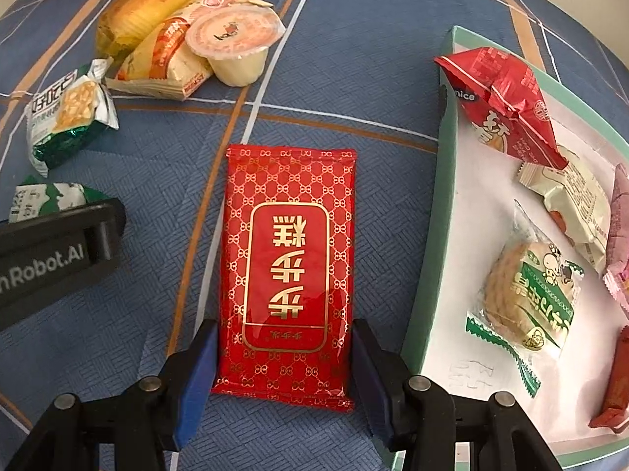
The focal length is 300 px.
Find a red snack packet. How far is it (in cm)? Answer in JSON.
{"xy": [284, 342], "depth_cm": 11.1}
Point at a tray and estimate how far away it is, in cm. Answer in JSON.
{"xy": [473, 174], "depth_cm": 13.0}
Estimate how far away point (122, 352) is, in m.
0.120
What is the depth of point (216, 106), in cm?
14.7
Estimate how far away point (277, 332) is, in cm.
11.2
